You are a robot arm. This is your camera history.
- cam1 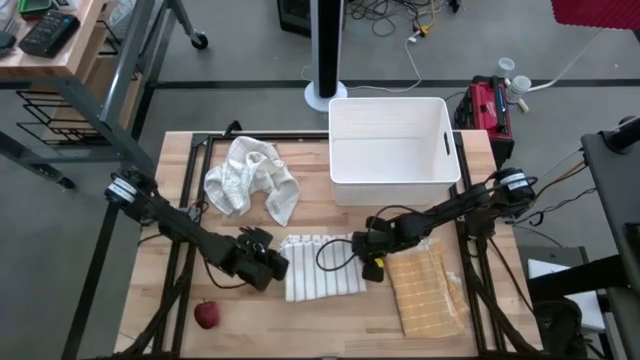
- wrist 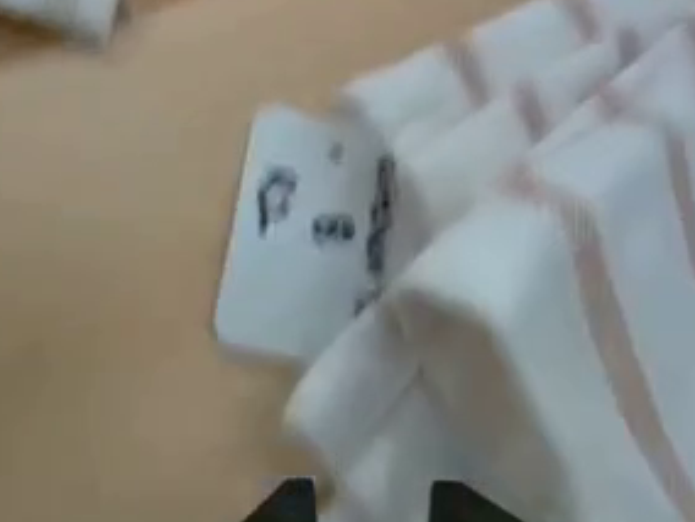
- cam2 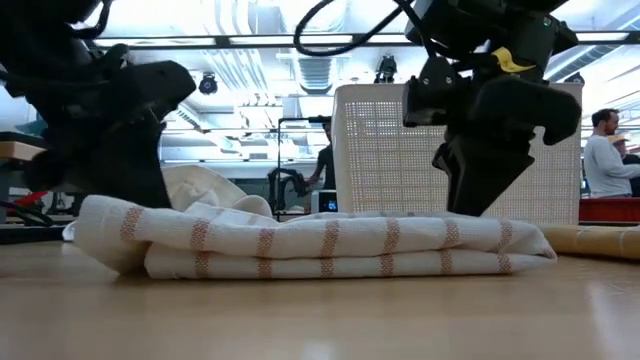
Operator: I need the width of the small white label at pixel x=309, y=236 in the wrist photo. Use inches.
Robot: 1.2
